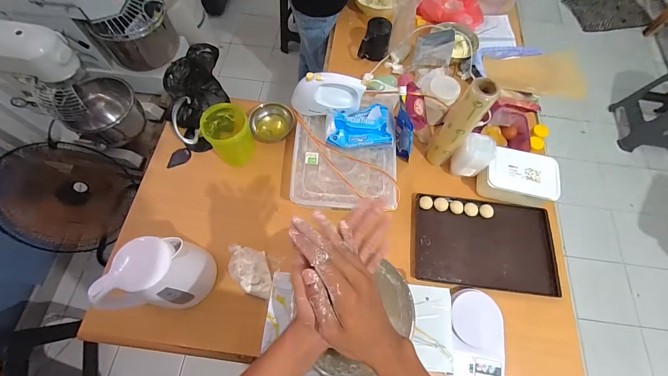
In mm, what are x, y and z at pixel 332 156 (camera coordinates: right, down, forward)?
(-3, -89, 838)

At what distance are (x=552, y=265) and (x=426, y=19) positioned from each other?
94.5 centimetres

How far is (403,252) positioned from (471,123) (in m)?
0.373

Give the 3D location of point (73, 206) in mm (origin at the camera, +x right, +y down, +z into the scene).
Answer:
(-1114, 81, 1281)

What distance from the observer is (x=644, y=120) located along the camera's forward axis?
1907 mm

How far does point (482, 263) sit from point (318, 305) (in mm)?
642

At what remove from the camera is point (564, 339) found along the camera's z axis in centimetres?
72.2

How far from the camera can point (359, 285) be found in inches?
12.51

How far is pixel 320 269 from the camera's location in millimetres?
314

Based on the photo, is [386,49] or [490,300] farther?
[386,49]

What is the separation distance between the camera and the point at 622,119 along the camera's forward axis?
6.492 ft

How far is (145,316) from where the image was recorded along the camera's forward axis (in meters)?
0.718

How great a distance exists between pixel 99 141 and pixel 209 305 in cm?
112.8

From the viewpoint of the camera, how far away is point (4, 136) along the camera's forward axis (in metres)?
1.453

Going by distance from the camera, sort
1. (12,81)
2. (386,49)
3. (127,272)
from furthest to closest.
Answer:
1. (12,81)
2. (386,49)
3. (127,272)

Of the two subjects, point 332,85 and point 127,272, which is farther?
point 332,85

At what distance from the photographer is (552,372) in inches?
27.55

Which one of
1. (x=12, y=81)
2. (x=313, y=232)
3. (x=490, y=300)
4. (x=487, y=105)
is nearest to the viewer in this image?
(x=313, y=232)

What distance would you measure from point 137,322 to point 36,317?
1032mm

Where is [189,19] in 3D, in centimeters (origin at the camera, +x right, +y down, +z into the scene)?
(-84.8, -98.4, 175.1)

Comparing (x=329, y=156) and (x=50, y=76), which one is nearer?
(x=329, y=156)

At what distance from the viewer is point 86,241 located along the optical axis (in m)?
1.372

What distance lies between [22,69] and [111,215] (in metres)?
0.667
